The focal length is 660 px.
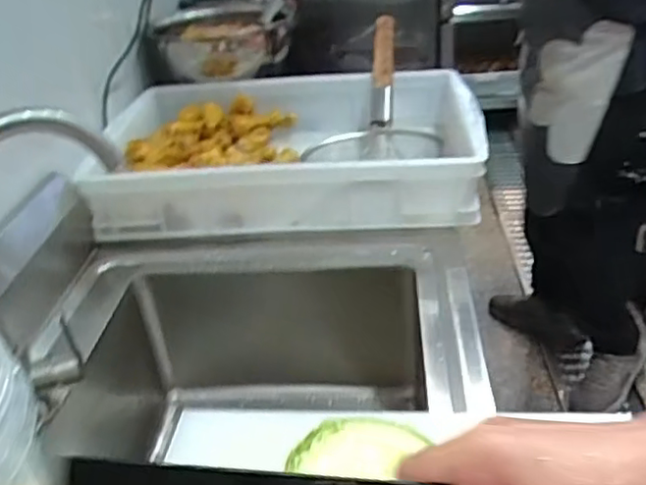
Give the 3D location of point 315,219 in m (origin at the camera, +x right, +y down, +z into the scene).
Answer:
(-0.011, -0.035, 1.004)

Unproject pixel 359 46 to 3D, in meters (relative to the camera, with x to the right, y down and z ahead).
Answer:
(0.125, -0.664, 2.226)

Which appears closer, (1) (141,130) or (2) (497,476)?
(2) (497,476)

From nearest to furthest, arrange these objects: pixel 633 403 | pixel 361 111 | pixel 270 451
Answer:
pixel 270 451 → pixel 361 111 → pixel 633 403

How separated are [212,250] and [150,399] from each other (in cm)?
27.7

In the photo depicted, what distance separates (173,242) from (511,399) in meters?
1.113

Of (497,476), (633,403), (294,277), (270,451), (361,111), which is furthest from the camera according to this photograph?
(633,403)

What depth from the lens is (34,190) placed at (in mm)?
987

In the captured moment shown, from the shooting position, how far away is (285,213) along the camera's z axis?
1.006m

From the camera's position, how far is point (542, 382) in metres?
1.797

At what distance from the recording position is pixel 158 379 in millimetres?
1042

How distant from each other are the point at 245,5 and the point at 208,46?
1.272 feet

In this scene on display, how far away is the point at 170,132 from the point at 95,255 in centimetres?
28.0

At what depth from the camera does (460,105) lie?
120.9 cm

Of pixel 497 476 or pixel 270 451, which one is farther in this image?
pixel 270 451

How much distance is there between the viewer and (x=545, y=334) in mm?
1917

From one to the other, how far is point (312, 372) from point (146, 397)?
10.98 inches

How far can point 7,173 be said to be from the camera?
96.6 cm

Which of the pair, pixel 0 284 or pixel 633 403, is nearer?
pixel 0 284

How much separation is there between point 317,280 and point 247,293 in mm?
109

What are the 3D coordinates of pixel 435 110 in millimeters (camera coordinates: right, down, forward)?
(217, -255, 1269)

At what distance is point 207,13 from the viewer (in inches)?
63.38

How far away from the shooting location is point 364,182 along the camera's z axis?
96.5 centimetres
